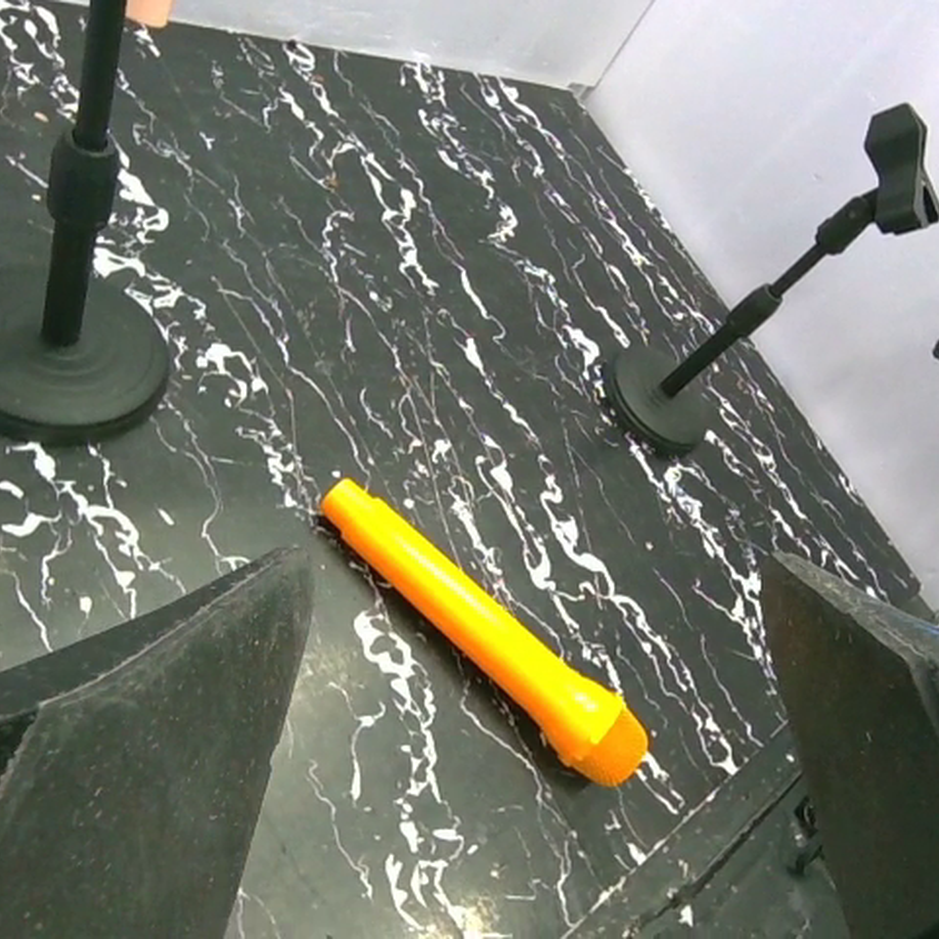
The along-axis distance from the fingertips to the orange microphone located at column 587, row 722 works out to 3in.
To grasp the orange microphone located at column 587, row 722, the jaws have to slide right.
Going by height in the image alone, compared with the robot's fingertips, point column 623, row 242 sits higher.
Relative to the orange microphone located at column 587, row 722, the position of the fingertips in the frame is higher.
